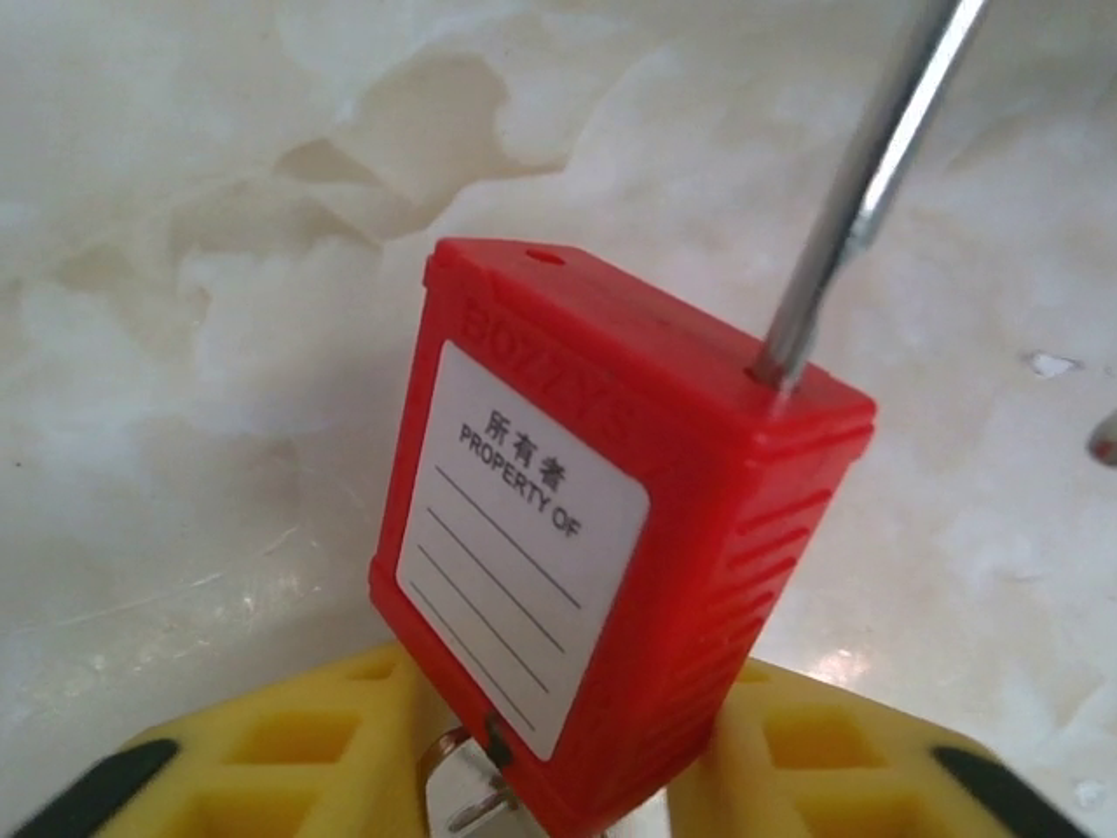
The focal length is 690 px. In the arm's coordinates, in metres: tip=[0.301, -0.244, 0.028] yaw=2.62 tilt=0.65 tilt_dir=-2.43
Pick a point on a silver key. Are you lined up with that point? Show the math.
Silver key: at (468, 795)
Spot straight below the gripper: (552, 675)
Offset right in the image ≈ -0.009 m
Offset up in the image ≈ -0.020 m
Image right, in the arm's axes = (cos(yaw), sin(yaw)) = (cos(2.62), sin(2.62)) = (-0.867, 0.498)
Image up, in the arm's axes = (-sin(yaw), cos(yaw)) = (-0.498, -0.867)
Move = offset right * image right + offset up * image up = -0.009 * (-0.867, 0.498) + (-0.020) * (-0.498, -0.867) = (0.018, 0.013) m
Target = tip + move = (0.301, -0.244) + (0.018, 0.013) = (0.319, -0.231) m
Length of the move = sqrt(0.018^2 + 0.013^2) = 0.022 m
Lined up (within 0.02 m)? 0.022 >= 0.02, so no
